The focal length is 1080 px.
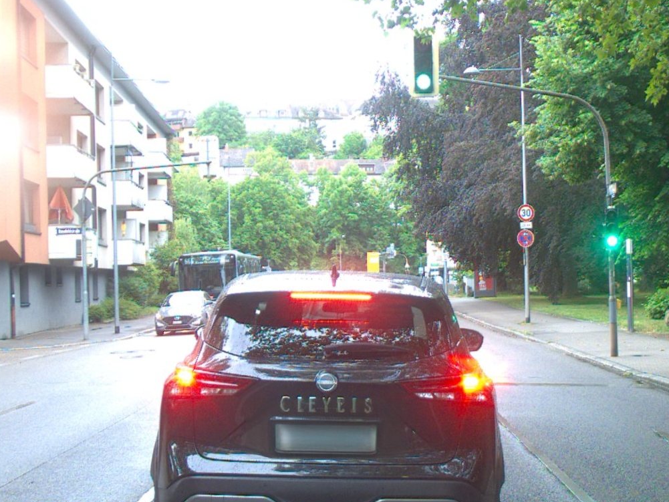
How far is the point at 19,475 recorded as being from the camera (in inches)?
356

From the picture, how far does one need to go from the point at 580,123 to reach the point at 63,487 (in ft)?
86.5

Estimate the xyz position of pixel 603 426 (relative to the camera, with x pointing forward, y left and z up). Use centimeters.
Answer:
(1209, -305, -190)

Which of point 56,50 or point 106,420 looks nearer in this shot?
point 106,420

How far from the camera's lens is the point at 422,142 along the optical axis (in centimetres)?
6353

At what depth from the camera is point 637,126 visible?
108ft

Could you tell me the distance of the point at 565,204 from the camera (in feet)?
178

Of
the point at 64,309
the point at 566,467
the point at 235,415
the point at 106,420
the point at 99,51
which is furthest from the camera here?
the point at 99,51

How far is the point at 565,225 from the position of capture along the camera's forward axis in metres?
52.5

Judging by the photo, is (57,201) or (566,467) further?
(57,201)

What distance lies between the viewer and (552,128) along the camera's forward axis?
34247 mm

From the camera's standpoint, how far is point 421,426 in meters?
5.12

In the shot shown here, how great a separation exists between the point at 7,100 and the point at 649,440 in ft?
90.0

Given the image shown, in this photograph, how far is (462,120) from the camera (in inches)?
2312

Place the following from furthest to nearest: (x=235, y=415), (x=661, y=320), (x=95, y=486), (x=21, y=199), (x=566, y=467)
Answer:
(x=21, y=199) → (x=661, y=320) → (x=566, y=467) → (x=95, y=486) → (x=235, y=415)

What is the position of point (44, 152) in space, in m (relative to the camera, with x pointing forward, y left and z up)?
(39.05, 10.32, 3.35)

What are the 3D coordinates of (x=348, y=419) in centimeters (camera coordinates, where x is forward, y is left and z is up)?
(510, -7, -76)

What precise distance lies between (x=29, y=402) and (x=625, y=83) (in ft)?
73.7

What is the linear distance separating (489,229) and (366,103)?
1188 cm

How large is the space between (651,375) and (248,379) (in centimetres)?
1467

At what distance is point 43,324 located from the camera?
39561mm

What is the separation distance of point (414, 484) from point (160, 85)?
36.0m

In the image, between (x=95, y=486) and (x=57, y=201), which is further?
(x=57, y=201)
